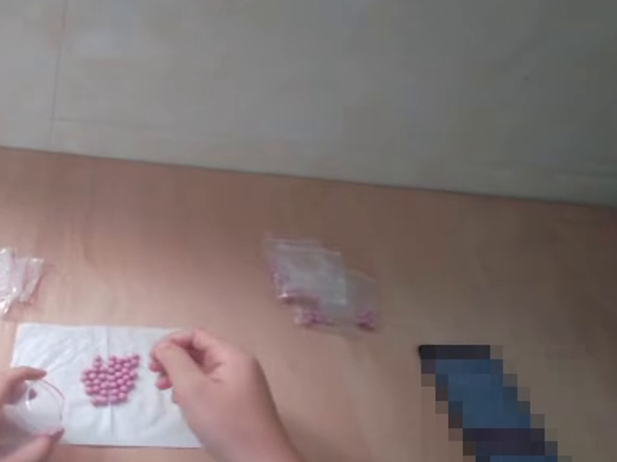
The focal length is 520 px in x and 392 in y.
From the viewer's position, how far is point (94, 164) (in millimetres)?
654

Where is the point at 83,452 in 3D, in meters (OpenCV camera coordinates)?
(-0.166, 0.236, 0.386)

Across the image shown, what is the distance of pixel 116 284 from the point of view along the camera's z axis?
1.702 feet

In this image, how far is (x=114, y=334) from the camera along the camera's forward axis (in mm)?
476

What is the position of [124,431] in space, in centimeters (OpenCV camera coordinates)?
(-14.2, 22.2, 41.6)

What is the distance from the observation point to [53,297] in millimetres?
477

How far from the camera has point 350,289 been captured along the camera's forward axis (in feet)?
2.051

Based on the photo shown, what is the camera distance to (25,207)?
54.9 cm

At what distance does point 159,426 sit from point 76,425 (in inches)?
2.76

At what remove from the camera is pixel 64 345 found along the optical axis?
0.445 metres

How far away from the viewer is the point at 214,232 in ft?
2.084

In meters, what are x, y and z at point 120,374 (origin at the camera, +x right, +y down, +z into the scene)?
(-0.158, 0.173, 0.450)

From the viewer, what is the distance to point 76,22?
498mm
